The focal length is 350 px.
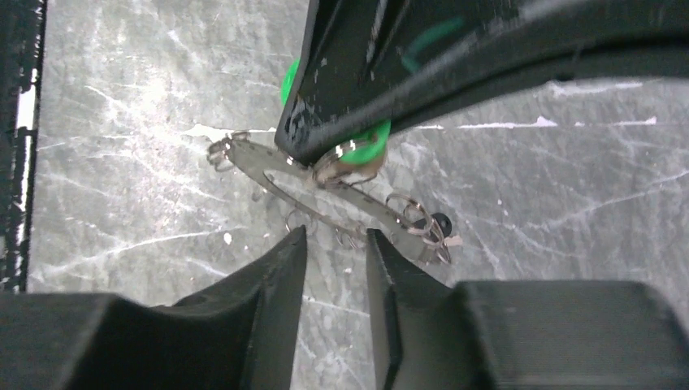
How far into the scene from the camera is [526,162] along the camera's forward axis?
12.45 inches

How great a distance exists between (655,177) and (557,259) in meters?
0.14

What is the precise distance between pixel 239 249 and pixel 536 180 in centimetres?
26.1

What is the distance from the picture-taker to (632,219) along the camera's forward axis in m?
0.32

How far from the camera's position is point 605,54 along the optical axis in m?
0.08

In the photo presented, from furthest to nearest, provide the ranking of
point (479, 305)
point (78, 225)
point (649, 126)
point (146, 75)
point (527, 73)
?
1. point (649, 126)
2. point (146, 75)
3. point (78, 225)
4. point (527, 73)
5. point (479, 305)

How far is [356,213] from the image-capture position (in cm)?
28.4

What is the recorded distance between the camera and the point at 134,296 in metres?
0.25

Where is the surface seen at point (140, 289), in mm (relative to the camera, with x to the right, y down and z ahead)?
(-150, 69, 251)

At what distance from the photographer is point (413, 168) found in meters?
0.30

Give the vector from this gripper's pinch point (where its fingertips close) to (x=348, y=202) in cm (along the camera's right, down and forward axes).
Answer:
(0.4, -1.1, 13.6)

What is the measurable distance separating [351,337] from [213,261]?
119 mm

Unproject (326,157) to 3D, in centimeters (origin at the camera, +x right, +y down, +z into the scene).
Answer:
(-0.8, -1.1, 10.9)

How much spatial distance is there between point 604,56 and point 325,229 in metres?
0.22

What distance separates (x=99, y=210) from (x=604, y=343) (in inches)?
12.01

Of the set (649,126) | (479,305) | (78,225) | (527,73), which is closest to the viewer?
(479,305)

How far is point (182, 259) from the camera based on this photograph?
25.8 centimetres

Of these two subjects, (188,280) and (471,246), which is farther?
(471,246)

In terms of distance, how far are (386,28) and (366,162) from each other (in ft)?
0.12

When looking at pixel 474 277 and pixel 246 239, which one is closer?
pixel 246 239

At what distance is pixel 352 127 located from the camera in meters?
0.10

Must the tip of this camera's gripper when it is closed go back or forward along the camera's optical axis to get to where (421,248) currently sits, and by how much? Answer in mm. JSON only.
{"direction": "forward", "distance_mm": 133}

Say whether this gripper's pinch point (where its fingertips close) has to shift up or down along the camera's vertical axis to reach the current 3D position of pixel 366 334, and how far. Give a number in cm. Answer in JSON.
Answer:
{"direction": "down", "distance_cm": 8.9}

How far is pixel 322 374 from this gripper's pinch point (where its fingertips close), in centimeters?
16.0

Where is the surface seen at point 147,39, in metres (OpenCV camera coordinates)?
(-0.165, -0.125, 0.282)

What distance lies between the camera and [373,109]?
0.09m
